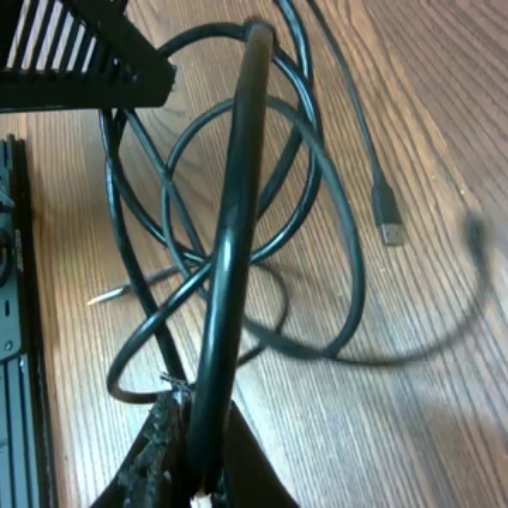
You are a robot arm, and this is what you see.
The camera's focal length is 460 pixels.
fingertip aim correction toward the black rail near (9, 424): Left 177 mm, down 231 mm
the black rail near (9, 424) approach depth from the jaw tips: 227 mm
